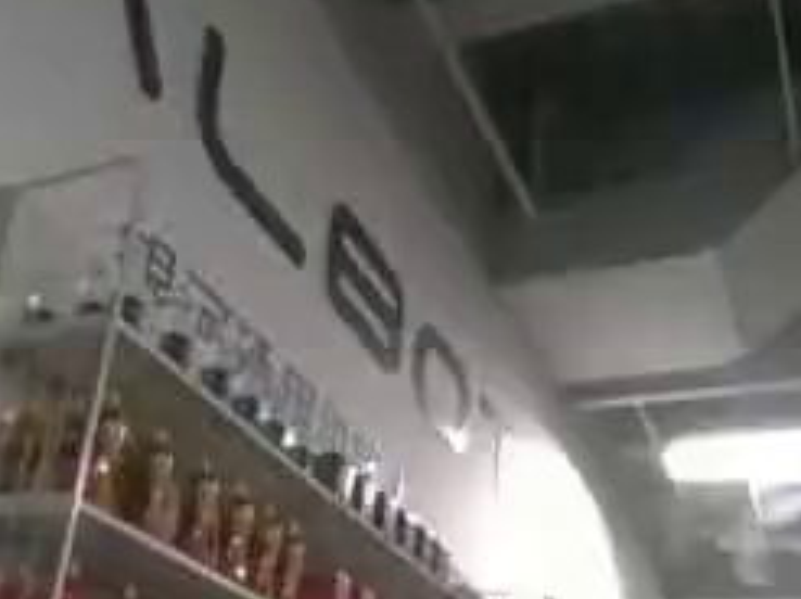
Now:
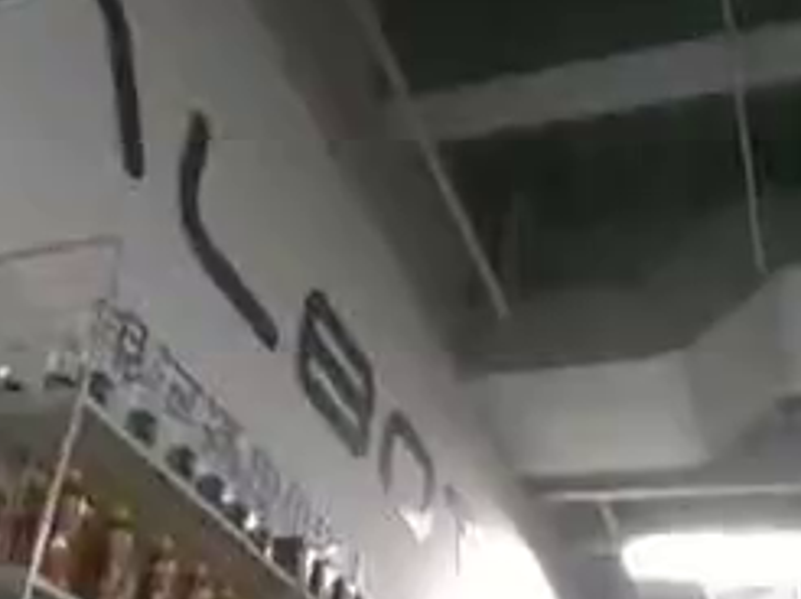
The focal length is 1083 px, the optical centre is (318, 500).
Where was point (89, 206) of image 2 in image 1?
[107, 130]
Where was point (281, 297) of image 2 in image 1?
[306, 213]
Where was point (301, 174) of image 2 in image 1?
[319, 84]
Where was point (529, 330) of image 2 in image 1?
[559, 234]
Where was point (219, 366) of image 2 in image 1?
[247, 285]
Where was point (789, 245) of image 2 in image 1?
out of view
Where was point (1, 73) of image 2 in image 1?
out of view
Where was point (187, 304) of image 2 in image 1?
[212, 224]
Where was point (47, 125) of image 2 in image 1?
[60, 47]
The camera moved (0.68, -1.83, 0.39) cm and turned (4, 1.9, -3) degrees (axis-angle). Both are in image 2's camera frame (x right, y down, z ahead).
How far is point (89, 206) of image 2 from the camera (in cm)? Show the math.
In image 1: (107, 130)
Lens distortion: small
Corrected for the turn = (107, 130) rotated by (-4, -1.9, 3) degrees = (92, 199)
Shift in y = 199 - 206 = -7 px, too small to triangulate
Estimated depth ≈ 247.0 cm
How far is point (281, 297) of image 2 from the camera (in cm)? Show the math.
In image 1: (306, 213)
Lens distortion: small
Corrected for the turn = (306, 213) rotated by (-4, -1.9, 3) degrees = (283, 291)
Shift in y = 291 - 297 = -6 px, too small to triangulate
Estimated depth ≈ 337.7 cm
